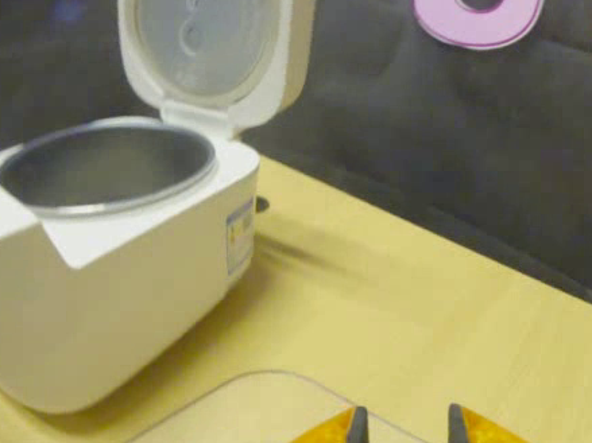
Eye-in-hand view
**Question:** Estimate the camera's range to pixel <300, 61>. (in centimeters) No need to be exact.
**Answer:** Around 36 centimeters.

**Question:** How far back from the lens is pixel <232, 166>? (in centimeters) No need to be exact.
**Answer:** Around 37 centimeters.

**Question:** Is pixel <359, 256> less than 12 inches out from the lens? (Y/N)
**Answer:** N.

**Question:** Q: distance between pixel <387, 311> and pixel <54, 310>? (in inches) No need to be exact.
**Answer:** Around 13 inches.

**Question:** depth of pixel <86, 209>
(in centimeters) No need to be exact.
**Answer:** Around 27 centimeters.

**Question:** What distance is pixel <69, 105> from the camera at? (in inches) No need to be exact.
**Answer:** Around 34 inches.

